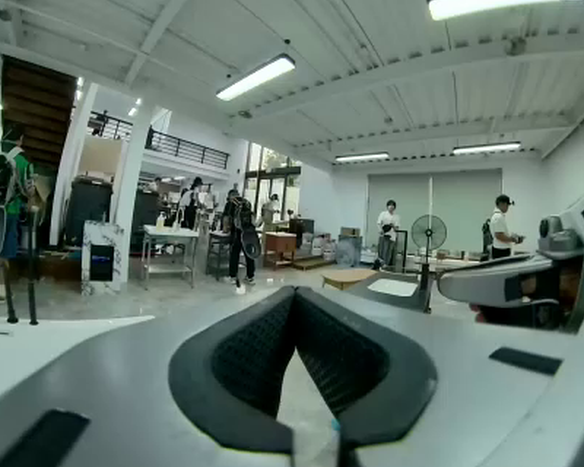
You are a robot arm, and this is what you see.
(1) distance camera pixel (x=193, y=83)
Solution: Pixel (x=193, y=83) lies at roughly 97.9 in from the camera.
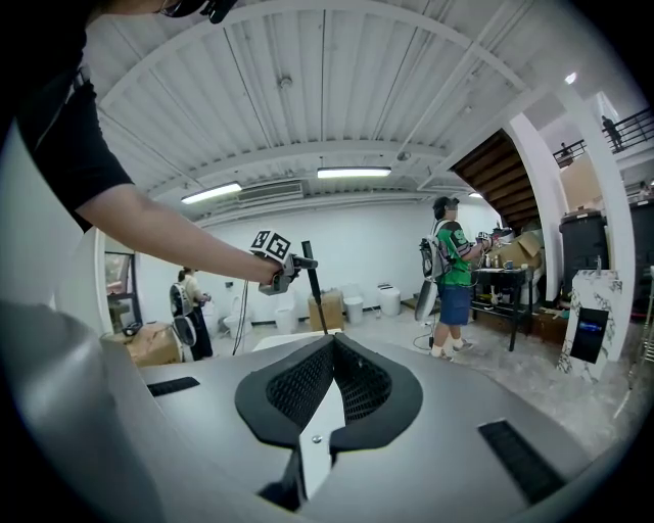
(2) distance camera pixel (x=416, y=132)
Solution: Pixel (x=416, y=132) lies at roughly 67.2 in from the camera.
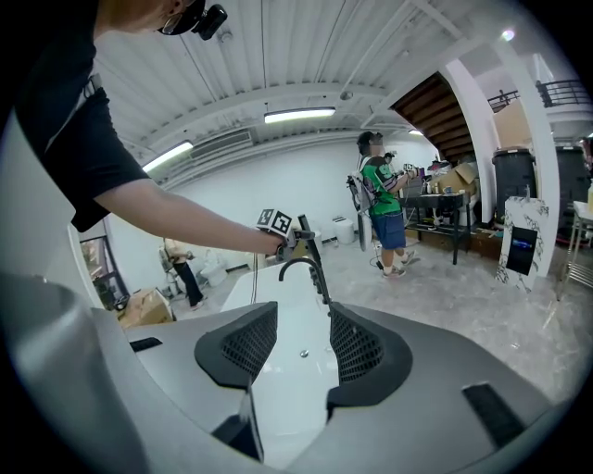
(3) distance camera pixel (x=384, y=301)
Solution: Pixel (x=384, y=301) lies at roughly 49.0 in from the camera.
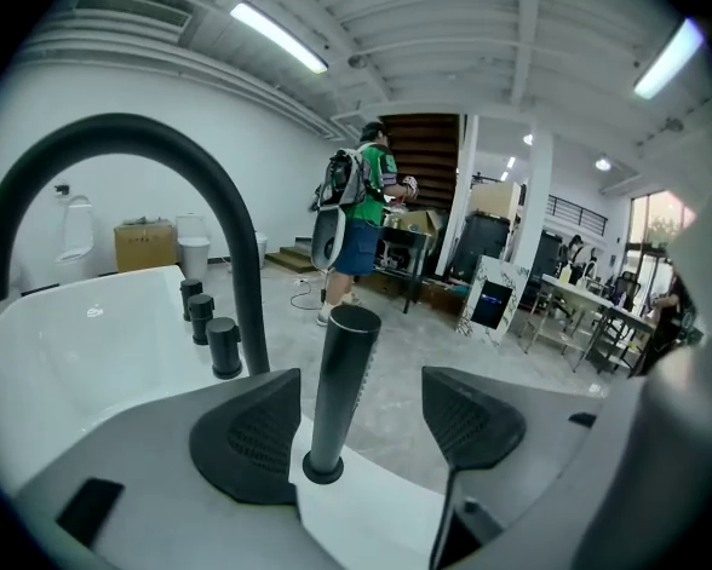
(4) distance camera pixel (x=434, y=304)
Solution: Pixel (x=434, y=304) lies at roughly 85.8 in from the camera.
